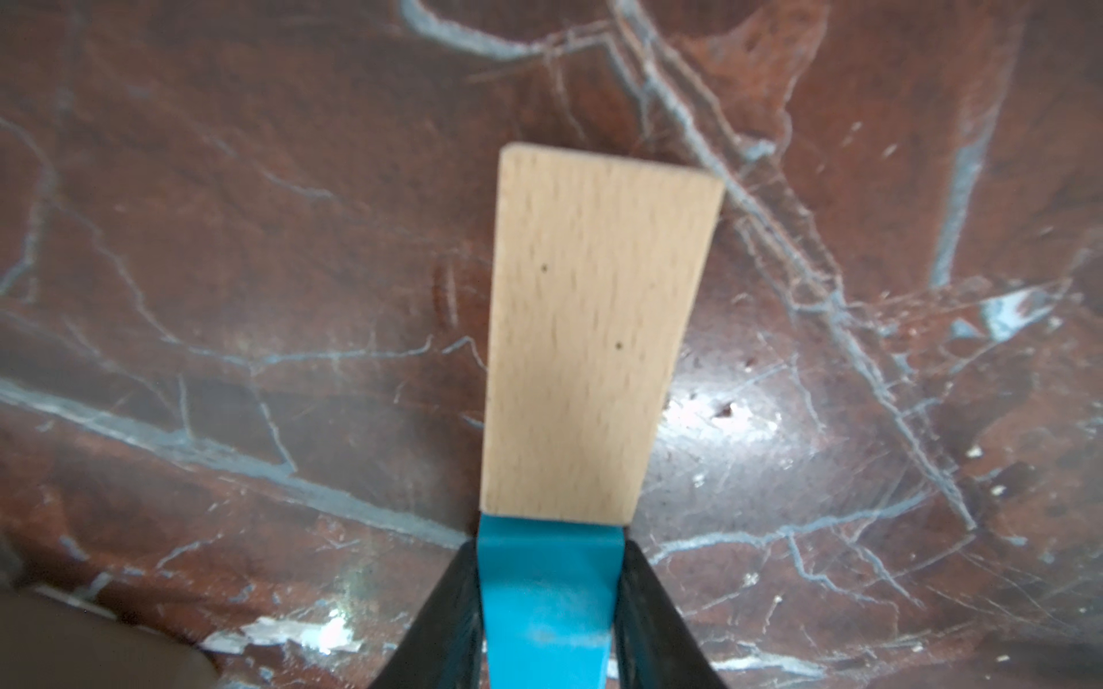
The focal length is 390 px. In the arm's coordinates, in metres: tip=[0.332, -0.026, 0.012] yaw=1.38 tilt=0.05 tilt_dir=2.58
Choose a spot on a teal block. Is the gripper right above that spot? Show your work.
Teal block: at (547, 596)
Spot straight below the gripper: (550, 561)
Error right in the image ~ -0.001 m
Error up in the image ~ 0.004 m
Image right, in the arm's axes = (cos(yaw), sin(yaw)) = (cos(1.38), sin(1.38)) = (0.190, 0.982)
Image up, in the arm's axes = (-sin(yaw), cos(yaw)) = (-0.982, 0.190)
Move = error right * image right + error up * image up = -0.001 * (0.190, 0.982) + 0.004 * (-0.982, 0.190) = (-0.004, 0.000) m
New position = tip + move = (0.332, -0.026) + (-0.004, 0.000) = (0.328, -0.026) m
Distance to move = sqrt((-0.004)**2 + 0.000**2) = 0.004 m
Lined up (within 0.02 m)? 0.004 < 0.02, so yes
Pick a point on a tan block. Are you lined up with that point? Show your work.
Tan block: at (596, 328)
Spot straight below the gripper: (550, 561)
Error right in the image ~ 0.007 m
Error up in the image ~ 0.063 m
Image right, in the arm's axes = (cos(yaw), sin(yaw)) = (cos(1.38), sin(1.38)) = (0.190, 0.982)
Image up, in the arm's axes = (-sin(yaw), cos(yaw)) = (-0.982, 0.190)
Move = error right * image right + error up * image up = 0.007 * (0.190, 0.982) + 0.063 * (-0.982, 0.190) = (-0.061, 0.019) m
New position = tip + move = (0.332, -0.026) + (-0.061, 0.019) = (0.271, -0.007) m
Distance to move = sqrt((-0.061)**2 + 0.019**2) = 0.064 m
Lined up (within 0.02 m)? 0.064 >= 0.02, so no
